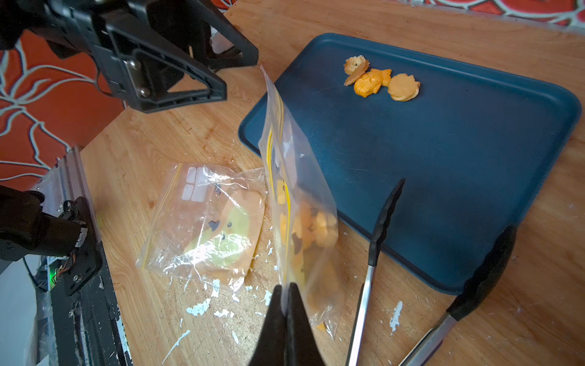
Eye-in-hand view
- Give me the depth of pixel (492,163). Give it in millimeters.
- 238mm.
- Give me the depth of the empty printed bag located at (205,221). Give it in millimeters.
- 336mm.
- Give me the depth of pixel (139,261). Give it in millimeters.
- 345mm.
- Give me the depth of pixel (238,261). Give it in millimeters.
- 291mm.
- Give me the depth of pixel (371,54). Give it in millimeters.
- 361mm.
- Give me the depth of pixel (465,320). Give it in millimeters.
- 198mm.
